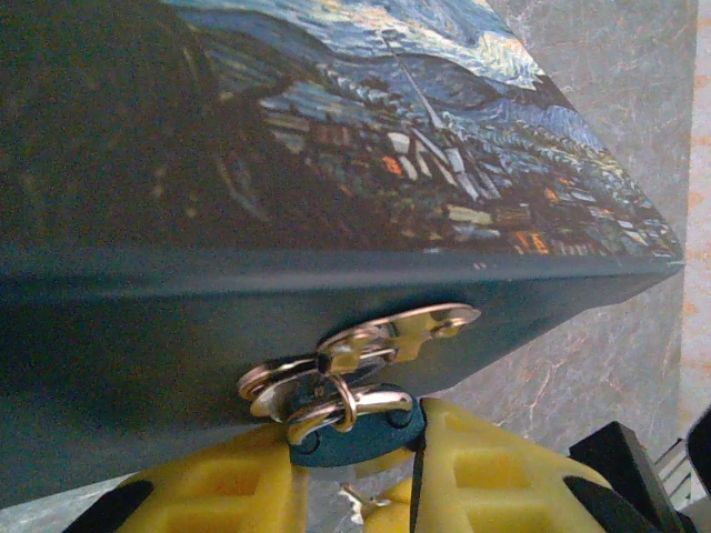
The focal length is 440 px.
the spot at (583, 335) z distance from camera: 35.9cm
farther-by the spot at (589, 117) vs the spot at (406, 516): 22.4cm
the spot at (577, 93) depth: 32.9cm
